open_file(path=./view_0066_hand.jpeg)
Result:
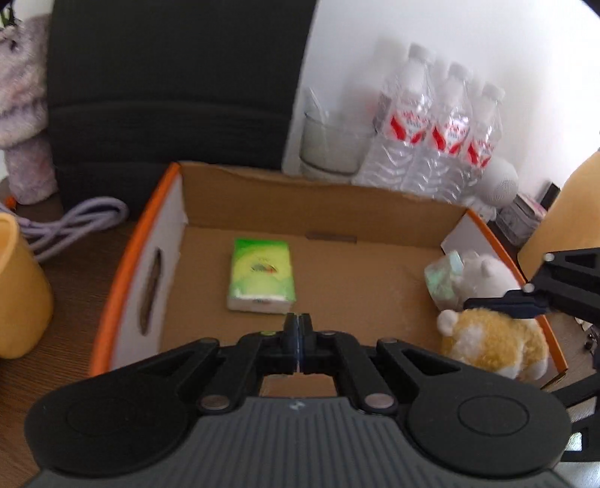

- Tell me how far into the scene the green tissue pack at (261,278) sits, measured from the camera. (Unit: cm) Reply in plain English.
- It's about 22.1 centimeters away.
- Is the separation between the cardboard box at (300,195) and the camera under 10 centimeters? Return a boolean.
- False
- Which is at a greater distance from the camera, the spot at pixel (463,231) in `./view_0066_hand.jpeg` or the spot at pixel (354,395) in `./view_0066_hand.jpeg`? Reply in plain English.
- That's the spot at pixel (463,231) in `./view_0066_hand.jpeg`.
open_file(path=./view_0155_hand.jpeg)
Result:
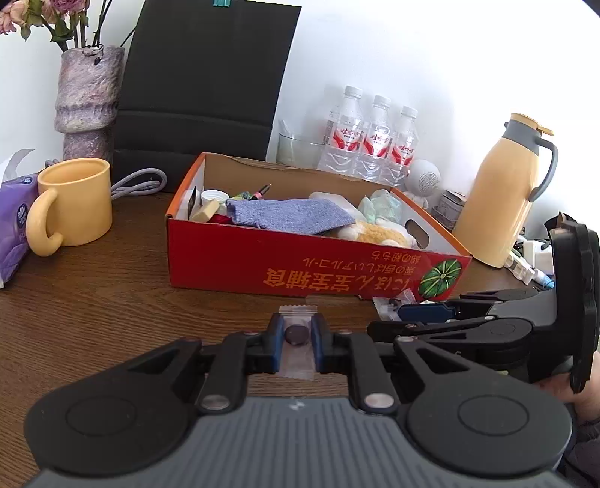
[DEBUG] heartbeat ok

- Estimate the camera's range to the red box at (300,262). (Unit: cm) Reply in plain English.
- About 24.9 centimeters.
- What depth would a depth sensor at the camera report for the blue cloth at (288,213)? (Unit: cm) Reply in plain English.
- Approximately 33.5 centimeters.
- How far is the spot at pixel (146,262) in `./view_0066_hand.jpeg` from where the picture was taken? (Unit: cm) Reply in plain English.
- It's roughly 16.0 centimeters from the lens.
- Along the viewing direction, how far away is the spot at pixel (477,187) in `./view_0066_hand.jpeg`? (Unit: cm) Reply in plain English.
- 36.7 centimeters from the camera.
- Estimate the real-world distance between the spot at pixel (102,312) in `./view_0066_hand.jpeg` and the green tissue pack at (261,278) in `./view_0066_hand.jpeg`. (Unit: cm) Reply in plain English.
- Just about 13.8 centimeters.
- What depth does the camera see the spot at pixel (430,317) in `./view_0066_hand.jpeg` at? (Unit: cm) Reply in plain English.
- I'd say 25.7 centimeters.
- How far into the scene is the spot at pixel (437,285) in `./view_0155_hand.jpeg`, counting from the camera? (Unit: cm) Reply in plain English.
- 30.6 centimeters from the camera.
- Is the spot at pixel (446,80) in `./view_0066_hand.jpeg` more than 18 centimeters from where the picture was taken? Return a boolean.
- True
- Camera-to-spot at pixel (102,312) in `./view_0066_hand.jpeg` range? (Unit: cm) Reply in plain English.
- It's 18.5 centimeters away.
